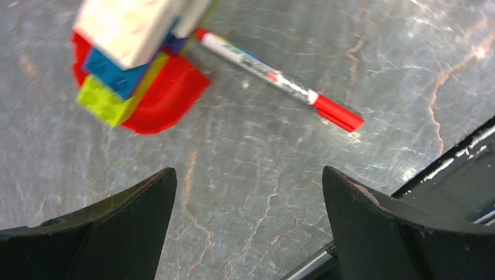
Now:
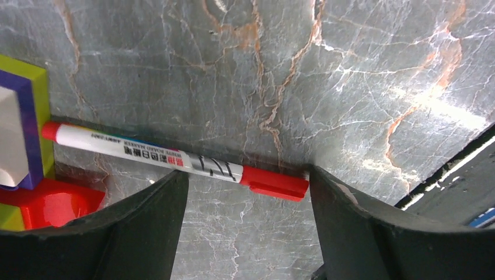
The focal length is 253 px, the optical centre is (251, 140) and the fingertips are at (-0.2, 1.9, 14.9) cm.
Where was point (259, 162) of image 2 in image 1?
[333, 88]
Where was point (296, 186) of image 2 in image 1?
[352, 121]
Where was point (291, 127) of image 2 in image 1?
[367, 59]
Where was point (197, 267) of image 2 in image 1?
[233, 200]
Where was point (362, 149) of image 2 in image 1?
[414, 95]
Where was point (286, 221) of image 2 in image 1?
[332, 160]
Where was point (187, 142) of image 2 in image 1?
[288, 53]
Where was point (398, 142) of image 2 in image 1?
[443, 96]
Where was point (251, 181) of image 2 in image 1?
[320, 108]
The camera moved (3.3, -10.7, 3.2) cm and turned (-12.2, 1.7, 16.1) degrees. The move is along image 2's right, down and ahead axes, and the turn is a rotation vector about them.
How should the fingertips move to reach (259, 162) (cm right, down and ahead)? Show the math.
In image 1: (333, 88)
Lens distortion: small
Without the rotation = (333, 88) rotated by (12.2, -1.7, -16.1) degrees = (304, 8)
Shift in y = 8 - 162 = -154 px
Pixels from centre = 8 - 140 = -132 px
Depth = (focal length * move down - pixels from centre * move ahead) / shift = (253 * (-10.7) - (-132) * 3.2) / (-154) = (-2707.1 - (-422.4)) / (-154) = -2284.7 / (-154) = 14.8 cm
Right of the camera = (x - centre x) * depth / focal length = (259 - 251) * 14.8 / 253 = 0.5 cm
Down from the camera = (y - centre y) * depth / focal length = (162 - 140) * 14.8 / 253 = 1.3 cm
From the fingertips = (right, down, depth) - fingertips = (0.5, 1.3, 14.8) - (-0.2, 1.9, 14.9) = (0.7, -0.6, -0.1) cm
Between the fingers? yes
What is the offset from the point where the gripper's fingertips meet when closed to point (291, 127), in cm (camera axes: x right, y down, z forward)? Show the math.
In image 1: (367, 59)
Lens distortion: small
Without the rotation = (367, 59) rotated by (12.2, -1.7, -16.1) degrees = (333, -36)
Shift in y = -36 - 127 = -163 px
Pixels from centre = -36 - 140 = -176 px
Depth = (focal length * move down - pixels from centre * move ahead) / shift = (253 * (-10.7) - (-176) * 3.2) / (-163) = (-2707.1 - (-563.2)) / (-163) = -2143.9 / (-163) = 13.2 cm
Right of the camera = (x - centre x) * depth / focal length = (291 - 251) * 13.2 / 253 = 2.1 cm
Down from the camera = (y - centre y) * depth / focal length = (127 - 140) * 13.2 / 253 = -0.7 cm
From the fingertips = (right, down, depth) - fingertips = (2.1, -0.7, 13.2) - (-0.2, 1.9, 14.9) = (2.3, -2.6, -1.7) cm
Between the fingers? no
